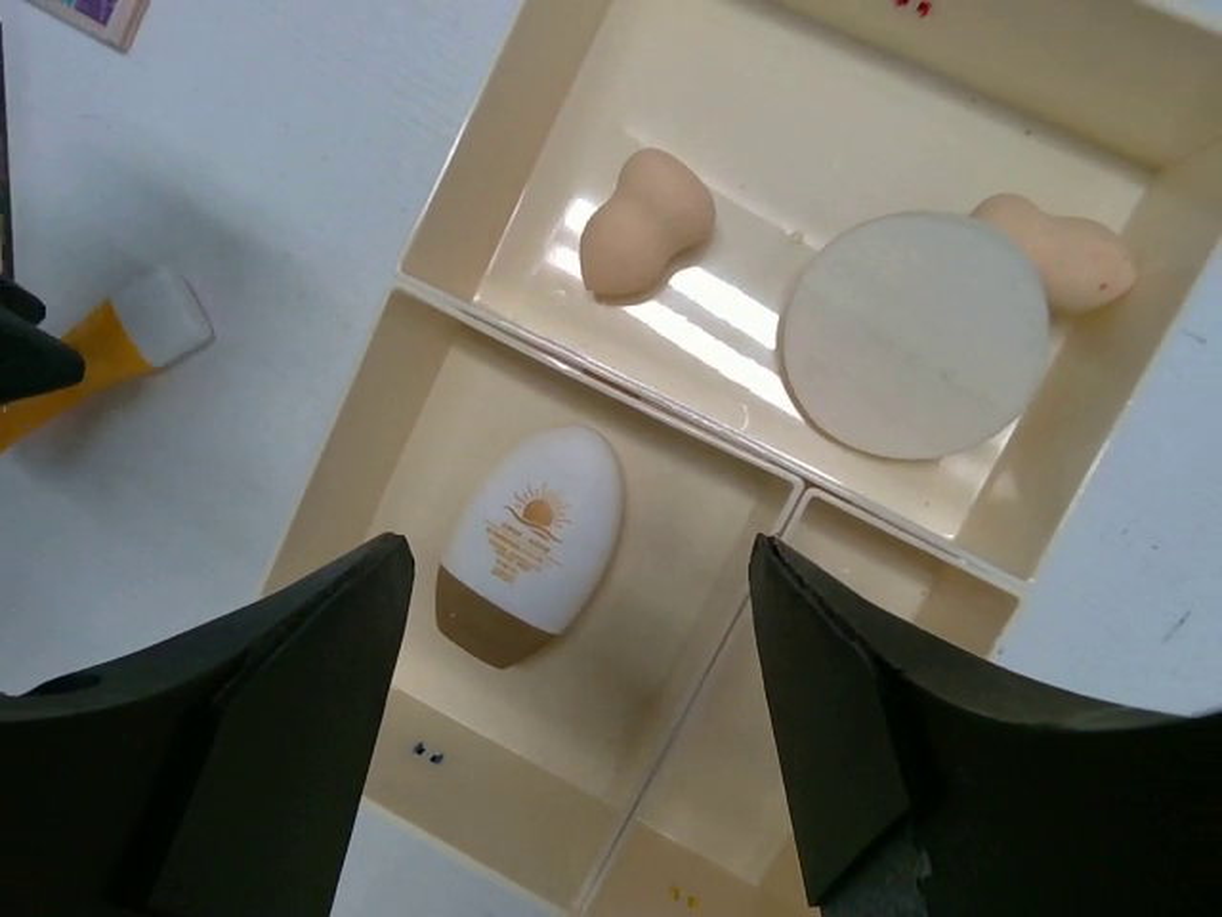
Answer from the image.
Q: Which way must the cream disc move to reach the box at (631, 341), left or right?
A: left
Q: Quick check: is the cream disc more than 6 centimetres wide?
A: yes
